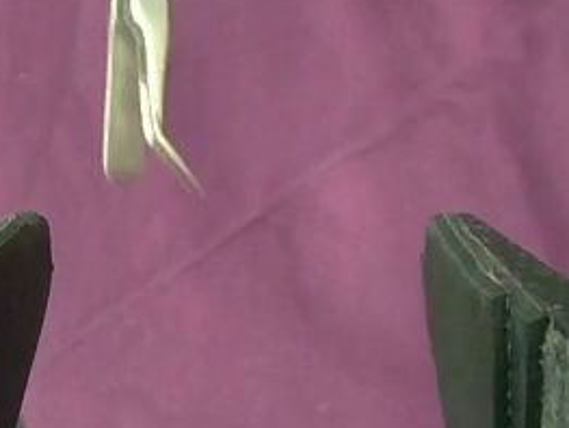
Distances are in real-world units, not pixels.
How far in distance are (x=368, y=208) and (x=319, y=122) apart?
0.131ft

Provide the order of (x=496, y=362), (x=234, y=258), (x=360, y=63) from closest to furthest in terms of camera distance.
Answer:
(x=496, y=362) < (x=360, y=63) < (x=234, y=258)

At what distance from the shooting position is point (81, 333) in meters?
0.403

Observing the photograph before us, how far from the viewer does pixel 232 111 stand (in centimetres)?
34.6

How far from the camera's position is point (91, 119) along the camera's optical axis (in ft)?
1.346

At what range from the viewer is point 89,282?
40.3cm

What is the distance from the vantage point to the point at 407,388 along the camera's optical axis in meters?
0.284

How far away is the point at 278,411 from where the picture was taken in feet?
1.051

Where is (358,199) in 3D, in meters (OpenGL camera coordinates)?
(0.026, 0.005, -0.301)

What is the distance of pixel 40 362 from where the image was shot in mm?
425

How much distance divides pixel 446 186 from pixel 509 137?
2.7 cm

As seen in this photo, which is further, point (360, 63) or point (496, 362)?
point (360, 63)

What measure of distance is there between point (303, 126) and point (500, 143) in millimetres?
82

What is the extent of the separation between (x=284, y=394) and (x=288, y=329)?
2.3cm

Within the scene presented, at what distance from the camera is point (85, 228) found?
0.408 meters

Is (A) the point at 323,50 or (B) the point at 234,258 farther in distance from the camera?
(B) the point at 234,258

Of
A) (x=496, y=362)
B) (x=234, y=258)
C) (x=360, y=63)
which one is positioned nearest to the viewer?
(x=496, y=362)

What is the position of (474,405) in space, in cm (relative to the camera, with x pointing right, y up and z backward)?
(2.6, -2.6, -11.8)

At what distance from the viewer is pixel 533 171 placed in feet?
0.842

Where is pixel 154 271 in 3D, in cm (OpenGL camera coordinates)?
(-5.6, -2.4, -37.2)

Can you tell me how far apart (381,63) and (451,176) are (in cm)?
4.9

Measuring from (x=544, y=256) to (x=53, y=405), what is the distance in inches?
10.23
